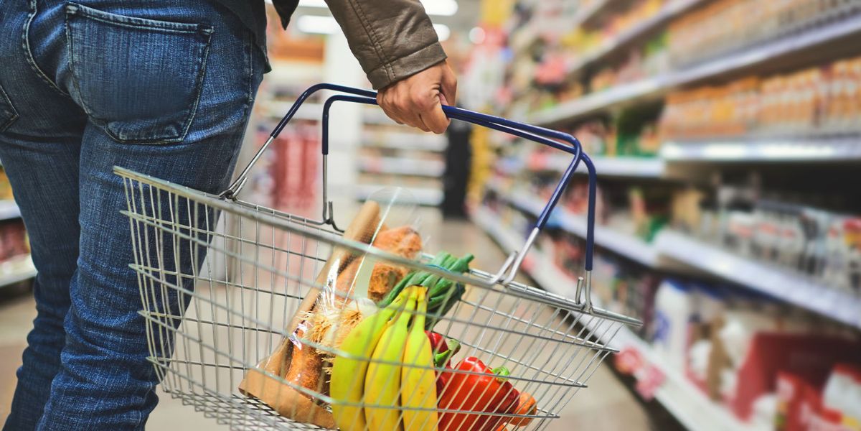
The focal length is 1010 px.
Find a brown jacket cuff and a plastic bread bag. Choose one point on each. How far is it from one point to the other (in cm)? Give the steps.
Brown jacket cuff: at (405, 65), depth ≈ 88.8 cm
Plastic bread bag: at (336, 309), depth ≈ 91.3 cm
Offset in the image plane ≈ 22.5 cm
Depth offset = 91.3 − 88.8 = 2.5 cm
Straight-line distance = √(offset in the image plane² + depth offset²) = √(22.5² + 2.5²) = 22.6 cm
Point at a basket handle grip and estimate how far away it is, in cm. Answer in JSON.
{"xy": [476, 120], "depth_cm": 89.9}
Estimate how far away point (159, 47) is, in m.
0.862
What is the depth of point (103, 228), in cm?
88.0
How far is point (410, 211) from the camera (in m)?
1.256
